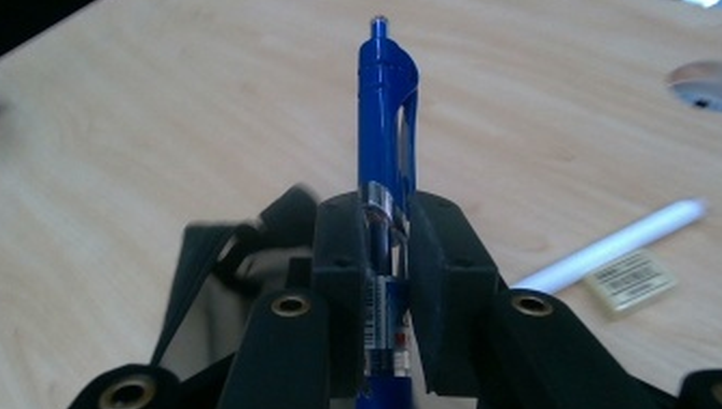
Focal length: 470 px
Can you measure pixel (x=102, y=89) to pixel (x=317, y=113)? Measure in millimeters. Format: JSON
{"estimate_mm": 206}
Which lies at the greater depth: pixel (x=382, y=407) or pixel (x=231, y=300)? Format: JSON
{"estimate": "pixel (x=231, y=300)"}
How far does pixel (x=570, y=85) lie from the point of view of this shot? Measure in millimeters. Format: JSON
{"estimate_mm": 324}
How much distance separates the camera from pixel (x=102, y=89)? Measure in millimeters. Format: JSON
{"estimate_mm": 399}
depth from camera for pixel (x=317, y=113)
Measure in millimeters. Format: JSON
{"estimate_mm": 340}
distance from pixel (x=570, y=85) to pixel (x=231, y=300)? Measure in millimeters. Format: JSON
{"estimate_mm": 260}
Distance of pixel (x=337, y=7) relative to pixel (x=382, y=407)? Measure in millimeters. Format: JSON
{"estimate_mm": 400}
